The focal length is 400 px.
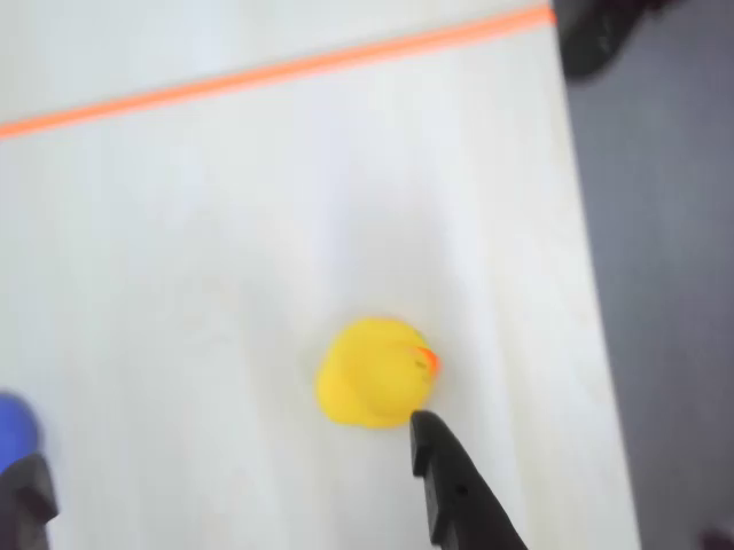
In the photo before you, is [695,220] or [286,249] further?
[695,220]

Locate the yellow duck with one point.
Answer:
[373,372]

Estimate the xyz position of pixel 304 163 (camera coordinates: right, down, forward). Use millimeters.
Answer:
(-17, -79, 226)

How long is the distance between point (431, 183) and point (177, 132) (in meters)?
0.151

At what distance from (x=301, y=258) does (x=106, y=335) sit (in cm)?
12.7

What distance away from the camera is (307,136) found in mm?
225

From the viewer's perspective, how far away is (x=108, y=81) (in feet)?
0.778

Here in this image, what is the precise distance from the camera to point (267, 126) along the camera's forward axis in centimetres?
22.8

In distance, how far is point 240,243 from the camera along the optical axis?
0.234 m

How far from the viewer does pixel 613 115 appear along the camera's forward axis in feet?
2.060

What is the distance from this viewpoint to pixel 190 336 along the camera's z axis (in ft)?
0.769

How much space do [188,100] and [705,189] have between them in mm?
758

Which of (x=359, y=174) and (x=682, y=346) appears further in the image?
(x=682, y=346)

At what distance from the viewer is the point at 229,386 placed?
0.227 metres

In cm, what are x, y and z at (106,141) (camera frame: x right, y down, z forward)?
(-13.8, -9.7, 24.2)

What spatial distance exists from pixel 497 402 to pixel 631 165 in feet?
2.034

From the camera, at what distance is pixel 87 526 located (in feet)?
0.736

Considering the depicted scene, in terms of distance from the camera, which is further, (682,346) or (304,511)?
(682,346)
